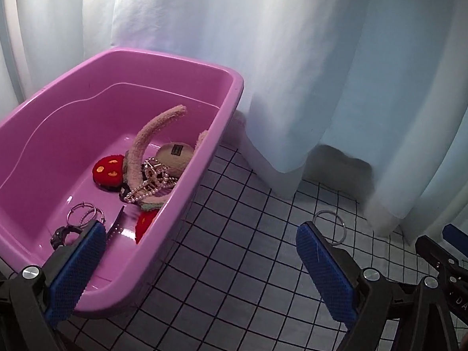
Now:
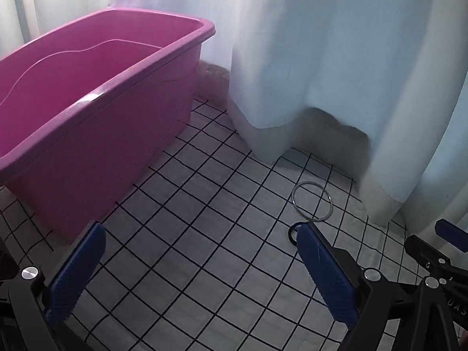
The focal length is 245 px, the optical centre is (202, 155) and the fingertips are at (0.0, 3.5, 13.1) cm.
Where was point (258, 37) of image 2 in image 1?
[292, 94]
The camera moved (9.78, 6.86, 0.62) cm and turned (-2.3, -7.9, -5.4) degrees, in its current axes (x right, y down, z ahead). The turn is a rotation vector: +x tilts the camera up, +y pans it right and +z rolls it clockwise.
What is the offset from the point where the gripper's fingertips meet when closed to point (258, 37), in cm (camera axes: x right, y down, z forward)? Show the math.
In image 1: (292, 94)
Lens distortion: noticeable, but triangulation still works here
Without the rotation = (292, 94) rotated by (2.3, 7.9, 5.4) degrees = (340, 90)
Parallax in x = 340 − 258 = 82 px
Pixels from centre = 340 − 202 = 138 px
Depth = (focal length × move right − pixels from centre × move ahead) ÷ parallax = (245 × 9.78 − 138 × 0.62) ÷ 82 = (2396.1 − 85.56) ÷ 82 = 2310.54 ÷ 82 = 28.2 cm
Right of the camera ≈ 7.2 cm
Down from the camera ≈ -15.1 cm
From the fingertips = (right, down, depth) − fingertips = (7.2, -15.1, 28.2) − (0.0, 3.5, 13.1) = (7.2, -18.6, 15.1) cm
Between the fingers? no
